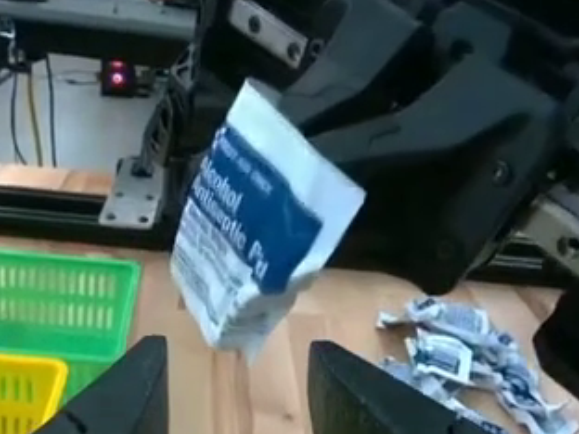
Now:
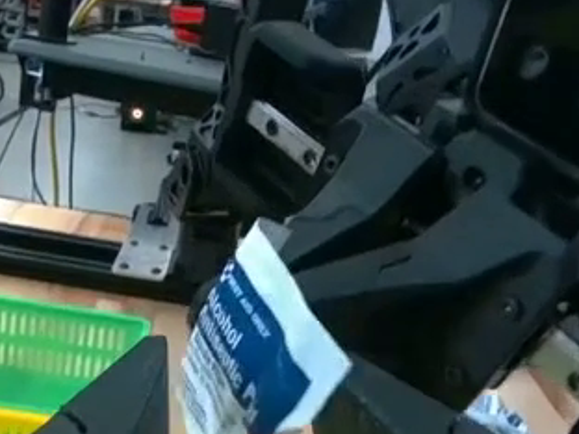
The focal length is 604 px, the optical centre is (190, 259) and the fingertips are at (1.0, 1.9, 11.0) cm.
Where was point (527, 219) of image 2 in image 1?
[517, 81]
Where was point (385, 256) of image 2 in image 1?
[374, 128]
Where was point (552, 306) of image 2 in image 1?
[541, 172]
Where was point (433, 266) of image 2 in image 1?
[423, 133]
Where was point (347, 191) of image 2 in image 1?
[335, 70]
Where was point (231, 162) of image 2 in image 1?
[212, 65]
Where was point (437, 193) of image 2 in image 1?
[422, 73]
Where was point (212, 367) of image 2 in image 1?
[212, 236]
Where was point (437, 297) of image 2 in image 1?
[428, 164]
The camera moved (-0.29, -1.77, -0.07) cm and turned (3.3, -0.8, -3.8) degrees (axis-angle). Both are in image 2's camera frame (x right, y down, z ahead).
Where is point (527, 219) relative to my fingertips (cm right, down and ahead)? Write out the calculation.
In image 1: (517, 81)
Lens distortion: small
With the camera's turn undone = (517, 81) rotated by (-3.3, 0.8, 3.8) degrees = (533, 139)
Shift in y = 139 - 219 = -80 px
Pixels from centre = 139 - 259 = -120 px
Depth = (focal length · move down - pixels from centre · move ahead) / shift = (604 · (-1.77) - (-120) · (-0.07)) / (-80) = (-1069.08 - 8.4) / (-80) = -1077.48 / (-80) = 13.5 cm
Right of the camera = (x - centre x) · depth / focal length = (527 - 190) · 13.5 / 604 = 7.5 cm
Down from the camera = (y - centre y) · depth / focal length = (219 - 259) · 13.5 / 604 = -0.9 cm
From the fingertips = (right, down, depth) - fingertips = (7.5, -0.9, 13.5) - (1.0, 1.9, 11.0) = (6.5, -2.8, 2.5) cm
Would the fingertips close on that exact spot? no
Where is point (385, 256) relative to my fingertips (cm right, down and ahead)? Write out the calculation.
In image 1: (374, 128)
Lens distortion: small
With the camera's turn undone = (374, 128) rotated by (-3.3, 0.8, 3.8) degrees = (388, 176)
Shift in y = 176 - 256 = -80 px
Pixels from centre = 176 - 259 = -83 px
Depth = (focal length · move down - pixels from centre · move ahead) / shift = (604 · (-1.77) - (-83) · (-0.07)) / (-80) = (-1069.08 - 5.81) / (-80) = -1074.89 / (-80) = 13.4 cm
Right of the camera = (x - centre x) · depth / focal length = (385 - 190) · 13.4 / 604 = 4.3 cm
Down from the camera = (y - centre y) · depth / focal length = (256 - 259) · 13.4 / 604 = -0.1 cm
From the fingertips = (right, down, depth) - fingertips = (4.3, -0.1, 13.4) - (1.0, 1.9, 11.0) = (3.3, -2.0, 2.4) cm
Would the fingertips close on that exact spot? no
